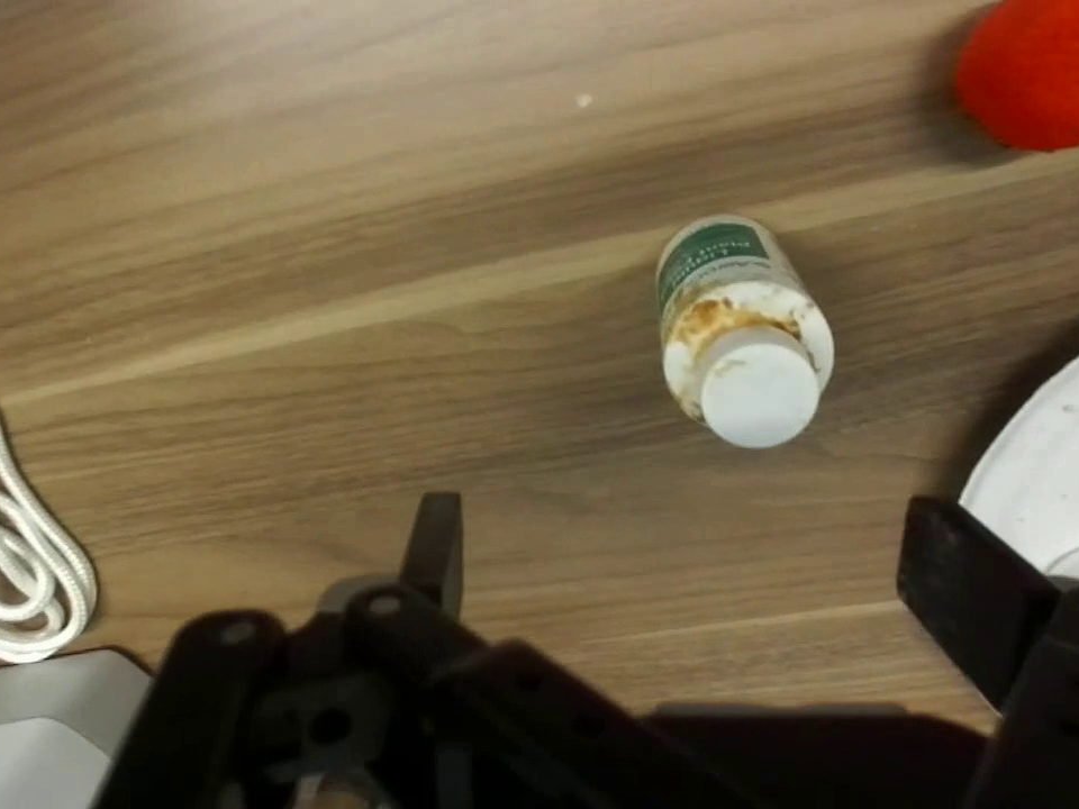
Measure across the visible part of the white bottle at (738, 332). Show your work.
Real span ≈ 3.9 cm
Opposite edges: (665, 378), (805, 291)
Span in the image = √((805 - 665)² + (378 - 291)²) = 165 px
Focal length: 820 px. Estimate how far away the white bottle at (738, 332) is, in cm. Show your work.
Distance from the camera = focal length · real span / span in the image = 820 · 3.9 / 165 = 19.4 cm
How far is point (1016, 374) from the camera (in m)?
0.276
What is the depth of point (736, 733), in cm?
9.3
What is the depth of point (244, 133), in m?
0.268
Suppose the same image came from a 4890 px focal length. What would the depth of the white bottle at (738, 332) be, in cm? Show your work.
Distance from the camera = focal length · real span / span in the image = 4890 · 3.9 / 165 = 115.6 cm
